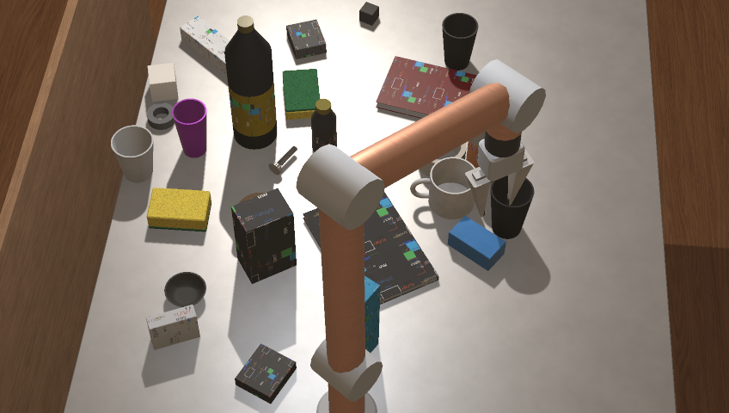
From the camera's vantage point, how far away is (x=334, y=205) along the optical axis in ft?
5.377

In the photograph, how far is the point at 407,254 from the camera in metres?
2.397

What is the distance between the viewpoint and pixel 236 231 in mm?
2311

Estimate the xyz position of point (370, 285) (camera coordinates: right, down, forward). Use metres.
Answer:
(0.011, 0.131, 2.146)

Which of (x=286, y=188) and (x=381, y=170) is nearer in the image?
(x=381, y=170)

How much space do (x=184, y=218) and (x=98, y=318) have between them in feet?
0.813

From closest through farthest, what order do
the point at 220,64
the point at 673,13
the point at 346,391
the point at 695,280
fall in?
the point at 346,391 < the point at 220,64 < the point at 695,280 < the point at 673,13

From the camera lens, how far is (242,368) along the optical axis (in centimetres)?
223.5

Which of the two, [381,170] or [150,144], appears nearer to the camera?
[381,170]

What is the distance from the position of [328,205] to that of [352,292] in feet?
0.736

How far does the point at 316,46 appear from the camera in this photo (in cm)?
270.2

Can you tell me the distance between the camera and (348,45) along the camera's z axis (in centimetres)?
274.3

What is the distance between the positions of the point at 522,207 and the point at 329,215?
0.758 meters

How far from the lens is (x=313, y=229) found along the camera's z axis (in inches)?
95.69

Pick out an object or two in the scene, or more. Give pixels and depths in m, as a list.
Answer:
- cup (134, 152): 2.526 m
- box (306, 39): 2.713 m

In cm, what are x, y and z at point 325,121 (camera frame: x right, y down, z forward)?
(-7.5, -16.3, 248.2)

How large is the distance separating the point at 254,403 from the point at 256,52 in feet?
2.105

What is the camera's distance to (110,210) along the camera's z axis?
3004 millimetres
